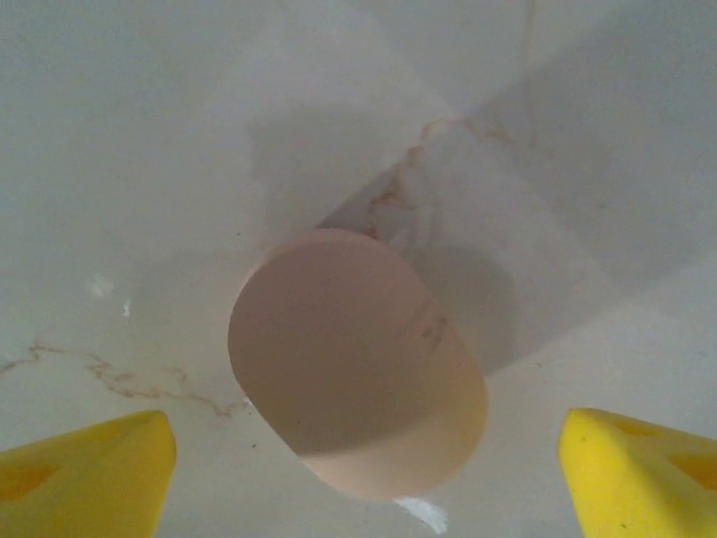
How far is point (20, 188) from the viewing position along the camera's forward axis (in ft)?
0.302

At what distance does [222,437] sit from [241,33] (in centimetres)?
9.3

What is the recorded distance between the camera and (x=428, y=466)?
0.089m

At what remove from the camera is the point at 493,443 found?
118 mm

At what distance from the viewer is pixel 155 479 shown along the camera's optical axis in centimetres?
8.4

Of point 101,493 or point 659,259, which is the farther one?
point 659,259

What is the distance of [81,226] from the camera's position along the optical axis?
0.095m

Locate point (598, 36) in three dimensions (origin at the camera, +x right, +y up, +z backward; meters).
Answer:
(0.053, 0.051, -0.096)

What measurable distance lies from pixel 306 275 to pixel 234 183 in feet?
0.104

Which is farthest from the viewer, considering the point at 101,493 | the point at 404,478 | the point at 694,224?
the point at 694,224

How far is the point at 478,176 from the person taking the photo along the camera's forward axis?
10.1 cm

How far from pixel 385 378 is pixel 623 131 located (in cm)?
8.0

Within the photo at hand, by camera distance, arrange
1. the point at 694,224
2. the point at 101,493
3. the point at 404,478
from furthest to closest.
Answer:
the point at 694,224, the point at 404,478, the point at 101,493

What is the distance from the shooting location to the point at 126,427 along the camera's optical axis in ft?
0.261

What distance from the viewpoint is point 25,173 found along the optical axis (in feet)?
0.300

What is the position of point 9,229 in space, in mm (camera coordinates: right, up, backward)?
(-75, 8, -94)

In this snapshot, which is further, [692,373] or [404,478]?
[692,373]

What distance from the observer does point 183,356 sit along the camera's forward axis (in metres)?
0.104

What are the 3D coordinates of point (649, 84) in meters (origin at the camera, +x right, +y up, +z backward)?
(0.066, 0.042, -0.100)

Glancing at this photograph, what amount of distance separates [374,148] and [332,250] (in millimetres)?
31

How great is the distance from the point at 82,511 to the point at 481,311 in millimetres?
87

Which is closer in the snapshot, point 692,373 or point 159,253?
point 159,253

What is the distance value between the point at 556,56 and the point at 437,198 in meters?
0.040
